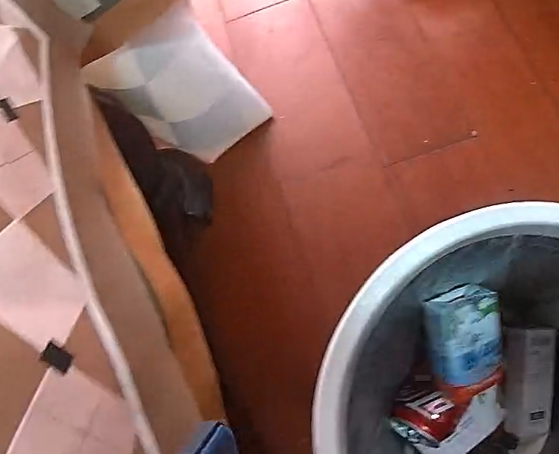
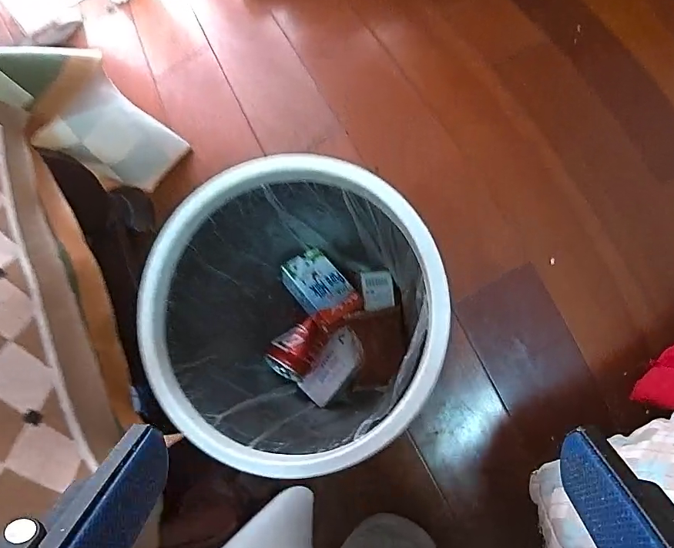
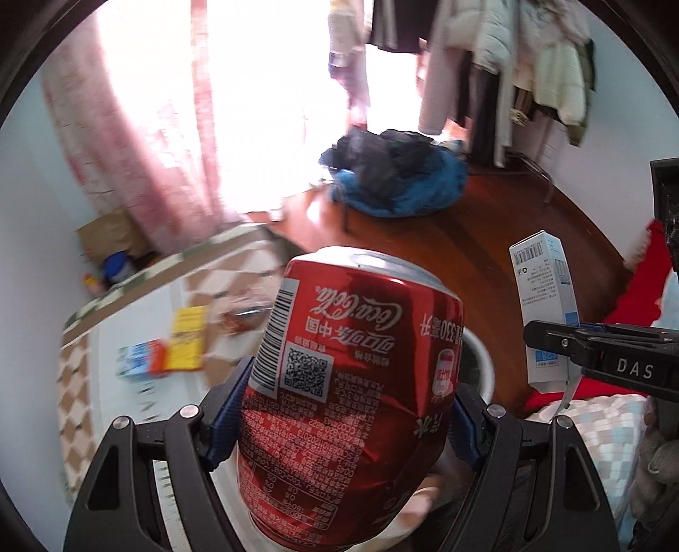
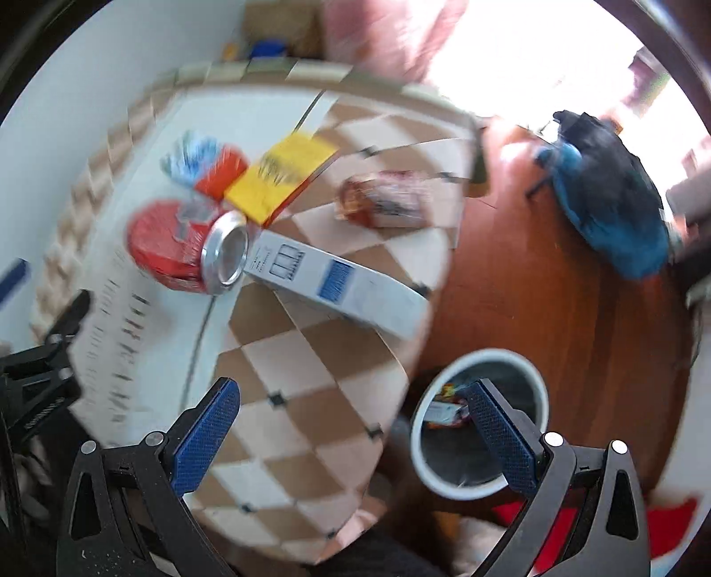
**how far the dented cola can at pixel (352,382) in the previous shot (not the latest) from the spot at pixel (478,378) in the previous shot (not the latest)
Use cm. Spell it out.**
Fifty centimetres.

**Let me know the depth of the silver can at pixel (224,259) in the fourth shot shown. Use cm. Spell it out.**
Eighteen centimetres.

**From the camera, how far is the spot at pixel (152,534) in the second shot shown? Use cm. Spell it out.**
Thirty-three centimetres.

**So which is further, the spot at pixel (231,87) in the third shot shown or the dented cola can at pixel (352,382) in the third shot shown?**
The spot at pixel (231,87) in the third shot shown.

